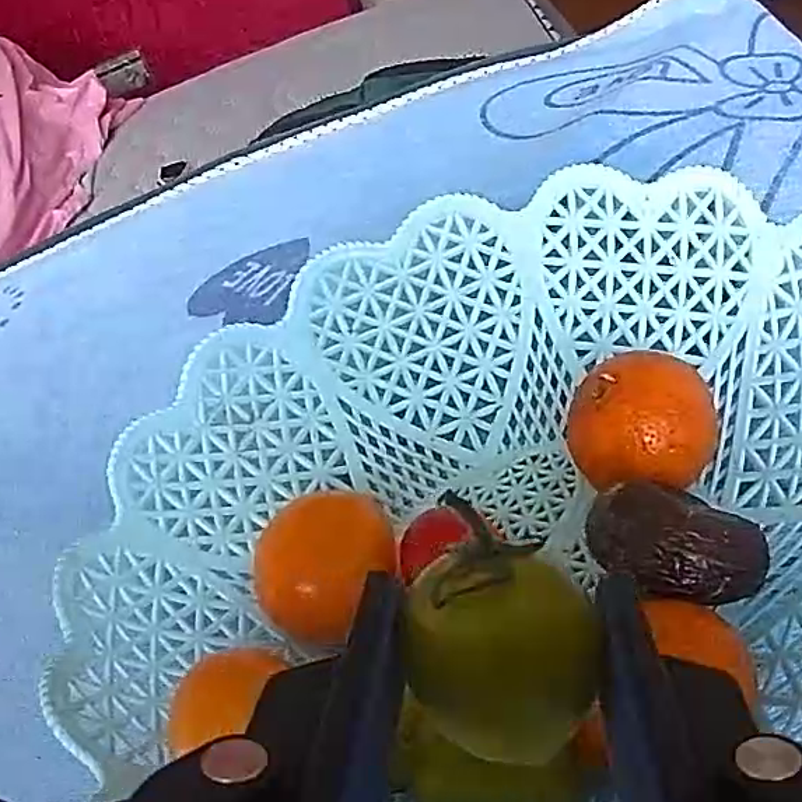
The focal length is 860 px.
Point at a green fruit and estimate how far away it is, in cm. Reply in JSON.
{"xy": [498, 638], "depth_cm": 10.4}
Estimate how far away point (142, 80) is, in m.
2.730
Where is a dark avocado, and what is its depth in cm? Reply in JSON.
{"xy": [661, 538], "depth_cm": 17.0}
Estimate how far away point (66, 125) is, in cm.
185.1
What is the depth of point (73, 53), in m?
2.711
